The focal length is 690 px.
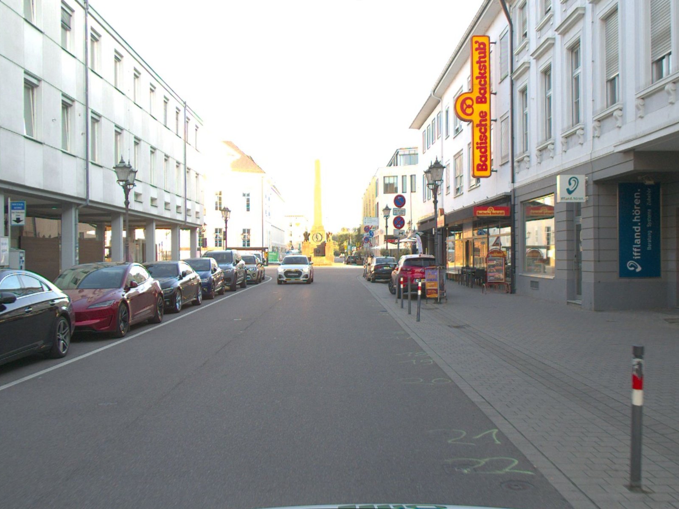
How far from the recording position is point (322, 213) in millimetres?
78559

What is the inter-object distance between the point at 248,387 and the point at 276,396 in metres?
0.67

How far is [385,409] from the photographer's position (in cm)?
689

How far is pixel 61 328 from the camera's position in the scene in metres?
10.9

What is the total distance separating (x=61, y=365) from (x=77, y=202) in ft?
64.5

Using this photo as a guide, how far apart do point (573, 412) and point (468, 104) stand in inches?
920

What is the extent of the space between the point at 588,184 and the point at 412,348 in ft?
31.0

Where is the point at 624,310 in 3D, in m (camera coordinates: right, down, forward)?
(7.40, 1.39, 17.61)

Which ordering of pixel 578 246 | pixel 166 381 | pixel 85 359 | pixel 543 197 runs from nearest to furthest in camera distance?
pixel 166 381
pixel 85 359
pixel 578 246
pixel 543 197

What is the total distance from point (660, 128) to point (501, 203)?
1204 cm

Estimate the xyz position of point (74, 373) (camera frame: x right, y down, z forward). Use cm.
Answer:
(-354, 152, 924)

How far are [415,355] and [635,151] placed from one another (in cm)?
834

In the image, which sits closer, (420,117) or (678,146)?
(678,146)

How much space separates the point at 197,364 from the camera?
979 centimetres

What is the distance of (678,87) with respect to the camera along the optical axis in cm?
1357

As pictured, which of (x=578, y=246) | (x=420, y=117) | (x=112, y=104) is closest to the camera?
(x=578, y=246)

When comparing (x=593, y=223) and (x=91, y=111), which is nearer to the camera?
(x=593, y=223)

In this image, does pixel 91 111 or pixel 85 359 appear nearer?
pixel 85 359

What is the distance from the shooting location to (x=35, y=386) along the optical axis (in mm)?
8448

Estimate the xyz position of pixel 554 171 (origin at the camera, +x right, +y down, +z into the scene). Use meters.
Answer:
(6.70, -2.46, 21.24)

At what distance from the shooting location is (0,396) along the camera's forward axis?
25.6ft

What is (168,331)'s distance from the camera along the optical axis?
48.1 feet

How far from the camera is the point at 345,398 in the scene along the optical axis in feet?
23.8
